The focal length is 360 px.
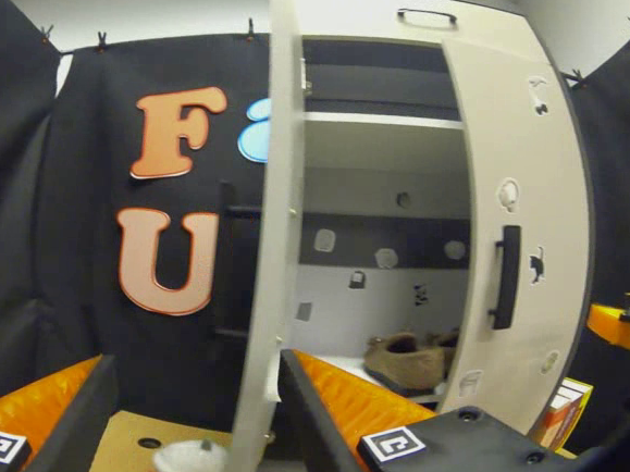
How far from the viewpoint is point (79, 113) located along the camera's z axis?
0.929 m

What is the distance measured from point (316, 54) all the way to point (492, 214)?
473 millimetres

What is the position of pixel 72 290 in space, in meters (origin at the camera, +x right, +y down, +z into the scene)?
(-0.737, 0.221, 0.886)

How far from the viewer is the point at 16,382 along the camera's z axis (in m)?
0.649

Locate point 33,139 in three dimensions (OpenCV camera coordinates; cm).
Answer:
(-85.9, -33.7, 78.1)

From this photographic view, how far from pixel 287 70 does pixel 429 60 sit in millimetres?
526

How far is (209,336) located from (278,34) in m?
0.925

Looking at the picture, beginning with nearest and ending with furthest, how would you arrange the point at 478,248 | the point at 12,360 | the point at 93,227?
the point at 478,248 < the point at 12,360 < the point at 93,227

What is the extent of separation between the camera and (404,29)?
21.94 inches

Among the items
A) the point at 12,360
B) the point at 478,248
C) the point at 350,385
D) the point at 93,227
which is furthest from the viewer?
the point at 93,227

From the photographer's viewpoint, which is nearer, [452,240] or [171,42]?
[452,240]

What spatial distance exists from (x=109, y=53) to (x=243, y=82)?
62.6cm

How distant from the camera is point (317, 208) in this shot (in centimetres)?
83.3

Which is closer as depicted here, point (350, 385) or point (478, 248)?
point (350, 385)

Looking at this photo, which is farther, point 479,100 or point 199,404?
point 199,404

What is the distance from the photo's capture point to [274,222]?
22.2 centimetres

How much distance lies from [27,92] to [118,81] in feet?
1.166

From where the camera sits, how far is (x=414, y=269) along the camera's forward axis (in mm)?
840

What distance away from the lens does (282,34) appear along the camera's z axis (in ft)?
0.838

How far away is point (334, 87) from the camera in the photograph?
0.768m

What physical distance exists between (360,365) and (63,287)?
0.890m

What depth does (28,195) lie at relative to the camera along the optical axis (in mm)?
753

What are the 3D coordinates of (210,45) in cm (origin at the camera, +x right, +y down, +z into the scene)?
(-33.7, -80.4, 106.9)
